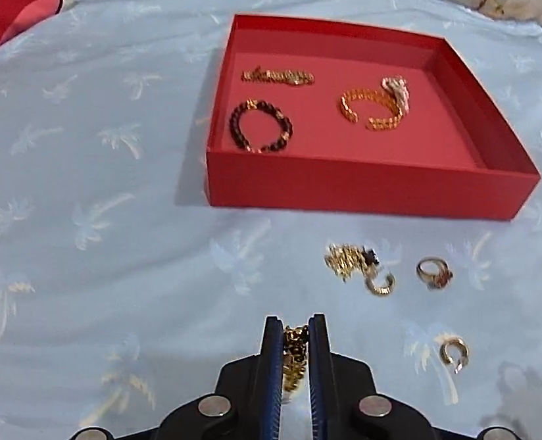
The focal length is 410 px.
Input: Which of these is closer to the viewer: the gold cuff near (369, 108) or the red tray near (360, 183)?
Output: The red tray.
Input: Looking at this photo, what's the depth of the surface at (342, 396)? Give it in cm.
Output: Around 8.4 centimeters.
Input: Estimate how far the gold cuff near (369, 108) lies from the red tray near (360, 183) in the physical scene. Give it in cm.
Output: Around 14.6 centimeters.
